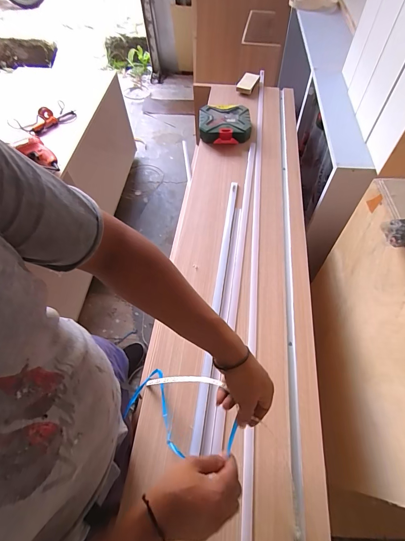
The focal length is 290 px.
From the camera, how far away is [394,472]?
0.536 m

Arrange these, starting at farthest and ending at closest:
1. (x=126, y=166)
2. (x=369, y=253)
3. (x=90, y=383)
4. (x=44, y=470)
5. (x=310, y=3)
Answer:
(x=126, y=166) > (x=310, y=3) > (x=369, y=253) > (x=90, y=383) > (x=44, y=470)

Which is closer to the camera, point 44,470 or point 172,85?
point 44,470

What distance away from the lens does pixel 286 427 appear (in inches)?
20.14

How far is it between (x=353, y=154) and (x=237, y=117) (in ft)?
1.231

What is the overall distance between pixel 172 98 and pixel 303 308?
6.931 ft

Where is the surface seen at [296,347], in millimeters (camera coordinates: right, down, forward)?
(195, 155, 608)

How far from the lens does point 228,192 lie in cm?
81.6

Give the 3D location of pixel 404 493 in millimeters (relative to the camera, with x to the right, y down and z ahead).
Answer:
(341, 371, 509)

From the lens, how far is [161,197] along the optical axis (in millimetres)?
1726

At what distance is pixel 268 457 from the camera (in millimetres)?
508

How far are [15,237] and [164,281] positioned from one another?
16.8cm

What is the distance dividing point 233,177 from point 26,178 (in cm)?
66.4

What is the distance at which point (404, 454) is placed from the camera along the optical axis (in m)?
0.508

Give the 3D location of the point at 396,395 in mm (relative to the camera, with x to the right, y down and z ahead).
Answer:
(343, 218, 520)

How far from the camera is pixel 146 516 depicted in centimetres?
35.8

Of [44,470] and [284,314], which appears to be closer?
[44,470]

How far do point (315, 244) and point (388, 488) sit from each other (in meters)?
0.663

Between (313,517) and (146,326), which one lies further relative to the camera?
(146,326)

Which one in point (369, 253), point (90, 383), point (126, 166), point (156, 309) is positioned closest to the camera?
point (90, 383)

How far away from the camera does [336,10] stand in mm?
1200

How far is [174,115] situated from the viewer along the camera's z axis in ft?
6.739

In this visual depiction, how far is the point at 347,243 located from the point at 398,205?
0.532 ft
